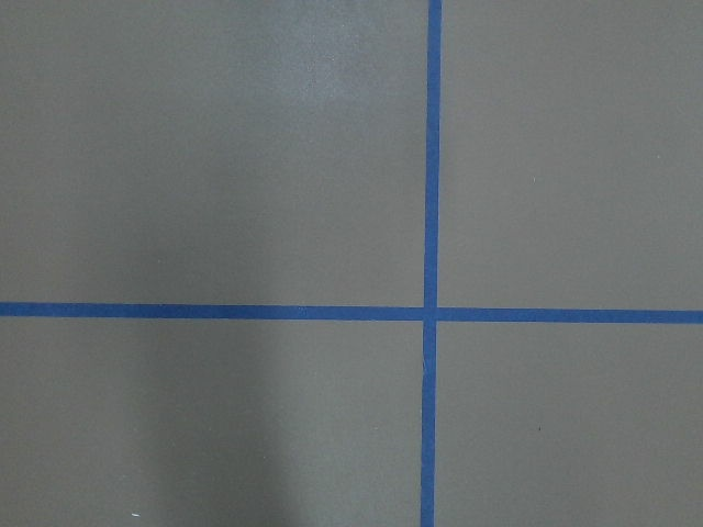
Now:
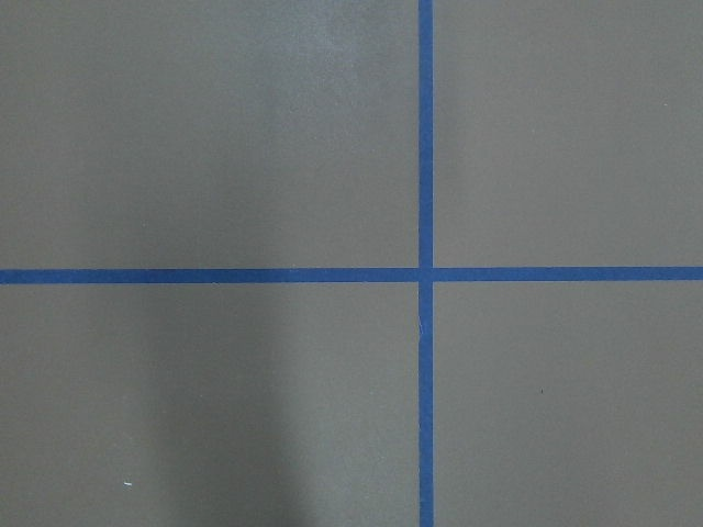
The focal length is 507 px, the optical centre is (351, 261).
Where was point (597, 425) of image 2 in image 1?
[591, 462]
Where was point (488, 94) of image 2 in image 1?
[492, 142]
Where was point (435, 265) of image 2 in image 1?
[439, 305]
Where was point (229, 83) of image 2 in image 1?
[244, 126]
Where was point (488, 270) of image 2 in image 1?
[489, 311]
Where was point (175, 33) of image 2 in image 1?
[193, 76]
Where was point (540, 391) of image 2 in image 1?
[538, 429]
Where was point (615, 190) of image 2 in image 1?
[611, 236]
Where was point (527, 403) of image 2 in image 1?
[525, 440]
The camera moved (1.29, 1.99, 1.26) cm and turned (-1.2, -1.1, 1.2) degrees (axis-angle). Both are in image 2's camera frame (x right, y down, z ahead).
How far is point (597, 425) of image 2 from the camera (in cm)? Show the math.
Match in image 1: (591, 462)
Lens distortion: small
Without the rotation = (591, 462) rotated by (1.2, 1.1, -1.2) degrees = (605, 446)
Disparity in y = 446 - 425 = 21 px
Pixels from centre = 446 - 261 = 185 px
Depth = (focal length * move down - pixels from centre * move ahead) / disparity = (507 * 1.99 - 185 * 1.26) / 21 = (1008.93 - 233.1) / 21 = 775.83 / 21 = 36.9 cm
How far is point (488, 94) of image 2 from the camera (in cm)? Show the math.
Match in image 1: (492, 142)
Lens distortion: small
Without the rotation = (492, 142) rotated by (1.2, 1.1, -1.2) degrees = (501, 127)
Disparity in y = 127 - 94 = 33 px
Pixels from centre = 127 - 261 = -134 px
Depth = (focal length * move down - pixels from centre * move ahead) / disparity = (507 * 1.99 - (-134) * 1.26) / 33 = (1008.93 - (-168.84)) / 33 = 1177.77 / 33 = 35.7 cm
